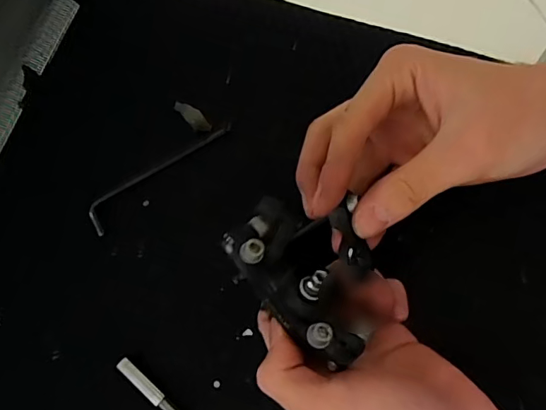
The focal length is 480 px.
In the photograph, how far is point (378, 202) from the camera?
21.6cm

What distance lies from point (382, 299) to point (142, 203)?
166mm

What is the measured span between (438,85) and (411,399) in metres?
0.14

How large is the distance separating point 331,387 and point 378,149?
122 millimetres

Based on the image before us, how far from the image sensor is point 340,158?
0.706ft

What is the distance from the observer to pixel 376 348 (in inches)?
10.08

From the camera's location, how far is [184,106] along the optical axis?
0.33m

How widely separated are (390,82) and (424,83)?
1.5cm

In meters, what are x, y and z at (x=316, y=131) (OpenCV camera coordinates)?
(0.023, -0.038, 0.250)

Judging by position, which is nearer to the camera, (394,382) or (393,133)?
(394,382)

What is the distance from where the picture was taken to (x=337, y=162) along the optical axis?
21.5 centimetres

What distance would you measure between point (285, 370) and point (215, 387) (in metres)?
0.09

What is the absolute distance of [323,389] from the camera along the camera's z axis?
0.20 m

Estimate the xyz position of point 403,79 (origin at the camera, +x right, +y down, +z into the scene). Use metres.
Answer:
(0.061, -0.058, 0.225)

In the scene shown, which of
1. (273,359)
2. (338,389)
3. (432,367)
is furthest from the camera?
(432,367)

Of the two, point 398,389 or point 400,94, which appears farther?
point 400,94

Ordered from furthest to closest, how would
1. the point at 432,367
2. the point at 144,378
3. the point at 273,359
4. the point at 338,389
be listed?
1. the point at 144,378
2. the point at 432,367
3. the point at 273,359
4. the point at 338,389

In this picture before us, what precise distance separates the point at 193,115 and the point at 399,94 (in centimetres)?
15.4

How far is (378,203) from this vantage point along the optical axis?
216mm

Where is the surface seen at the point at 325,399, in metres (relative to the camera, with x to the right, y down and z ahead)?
(0.022, 0.080, 0.200)

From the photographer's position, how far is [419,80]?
0.22 m

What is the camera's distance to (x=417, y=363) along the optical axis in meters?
0.25

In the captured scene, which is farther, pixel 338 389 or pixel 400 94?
pixel 400 94
